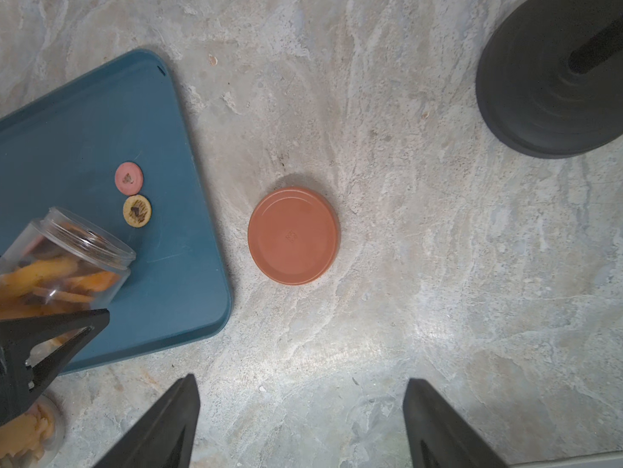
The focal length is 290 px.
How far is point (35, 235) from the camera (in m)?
0.236
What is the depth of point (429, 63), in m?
0.239
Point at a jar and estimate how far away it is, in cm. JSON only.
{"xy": [62, 270], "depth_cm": 24.1}
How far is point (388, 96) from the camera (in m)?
0.246
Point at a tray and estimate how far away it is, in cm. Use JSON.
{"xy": [45, 158], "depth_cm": 31.7}
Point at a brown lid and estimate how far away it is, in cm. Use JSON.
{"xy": [294, 235], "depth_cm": 25.5}
